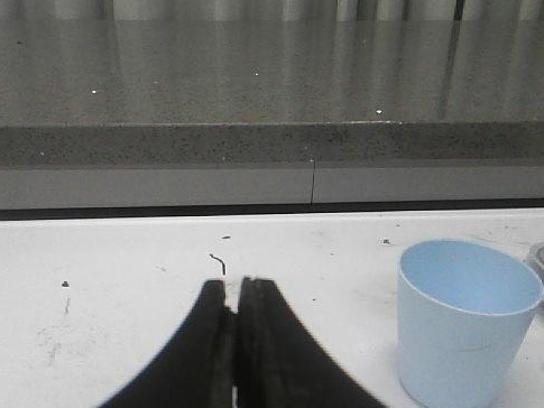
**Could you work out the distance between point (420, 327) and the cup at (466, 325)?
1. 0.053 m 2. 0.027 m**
2

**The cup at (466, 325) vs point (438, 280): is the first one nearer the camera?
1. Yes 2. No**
1

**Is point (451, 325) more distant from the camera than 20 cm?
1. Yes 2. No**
1

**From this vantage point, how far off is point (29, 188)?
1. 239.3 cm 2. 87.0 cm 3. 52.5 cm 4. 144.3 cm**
3

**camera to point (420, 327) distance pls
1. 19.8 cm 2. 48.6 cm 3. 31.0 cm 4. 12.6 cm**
3

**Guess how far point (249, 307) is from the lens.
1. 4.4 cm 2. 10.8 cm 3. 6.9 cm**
2

